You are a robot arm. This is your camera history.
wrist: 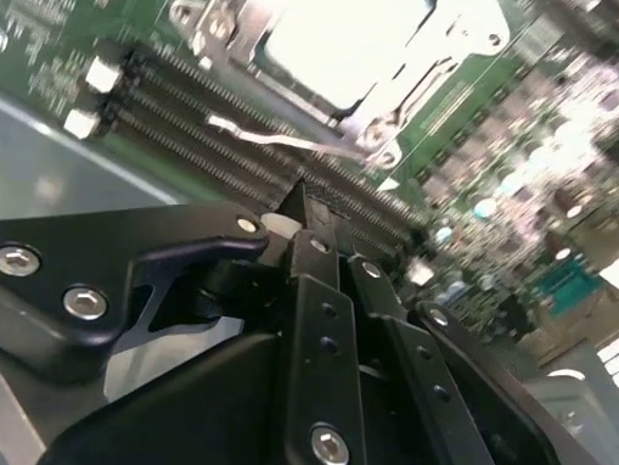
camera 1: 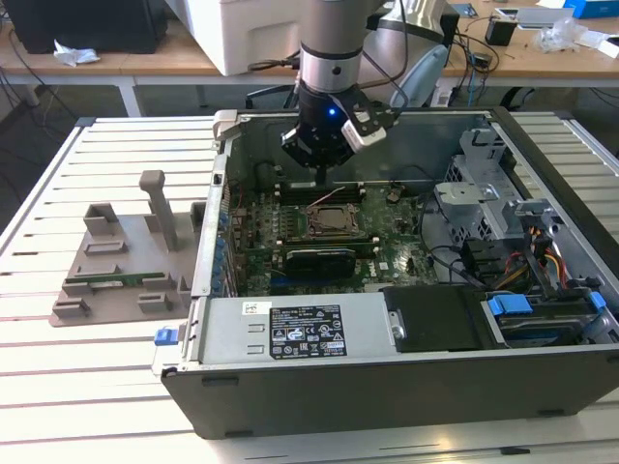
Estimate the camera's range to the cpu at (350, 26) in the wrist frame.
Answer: 16.4 cm
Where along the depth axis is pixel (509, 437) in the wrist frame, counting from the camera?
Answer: 9.9 cm
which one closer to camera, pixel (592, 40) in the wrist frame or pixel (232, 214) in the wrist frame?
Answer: pixel (232, 214) in the wrist frame
